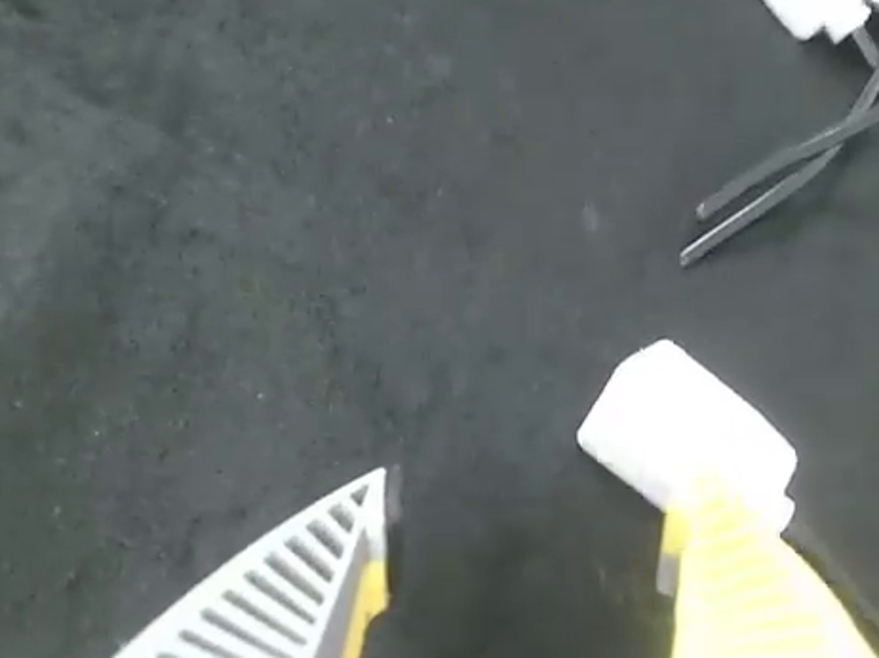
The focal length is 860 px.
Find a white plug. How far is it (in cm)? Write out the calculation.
Pixel: (687, 434)
Endpoints: (609, 380), (787, 525)
Apparent span = sqrt((787 - 609)**2 + (525 - 380)**2) = 230 px
Physical span ~ 5.7 cm
Distance = focal length * physical span / apparent span = 860 * 5.7 / 230 = 21.3 cm
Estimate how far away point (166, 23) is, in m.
0.229
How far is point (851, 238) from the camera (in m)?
0.271
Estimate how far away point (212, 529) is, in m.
0.190
